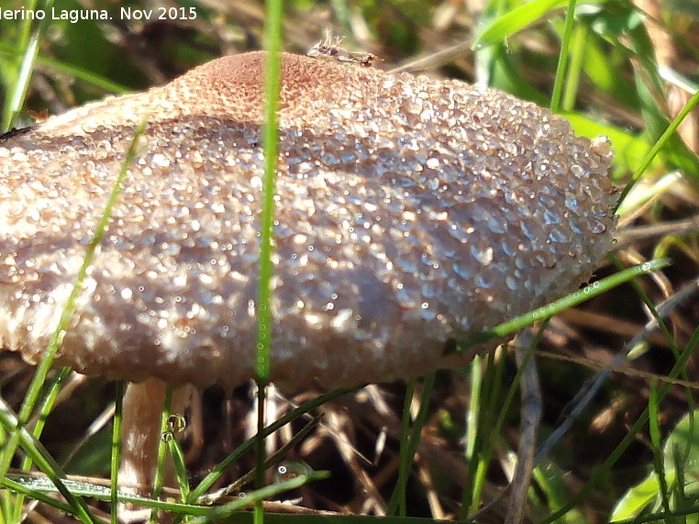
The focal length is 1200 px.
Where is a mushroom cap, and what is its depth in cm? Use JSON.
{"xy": [187, 227], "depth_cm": 11.3}
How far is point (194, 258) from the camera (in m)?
0.111
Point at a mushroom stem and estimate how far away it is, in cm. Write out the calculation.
Position in the image: (146, 431)
Edges: (136, 491), (156, 378)
Span in the image = √((156 - 136)² + (491 - 378)²) = 115 px
Actual span ≈ 1.4 cm
Distance from the camera = focal length × actual span / span in the image = 1200 × 1.4 / 115 = 14.6 cm
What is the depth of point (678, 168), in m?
0.180
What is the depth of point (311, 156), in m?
0.122
